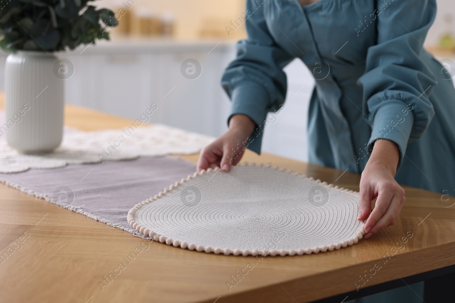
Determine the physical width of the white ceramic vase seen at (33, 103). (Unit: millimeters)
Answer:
121 mm
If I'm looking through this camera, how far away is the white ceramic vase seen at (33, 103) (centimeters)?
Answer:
160.0 cm
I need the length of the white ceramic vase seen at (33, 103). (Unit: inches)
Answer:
8.3 in
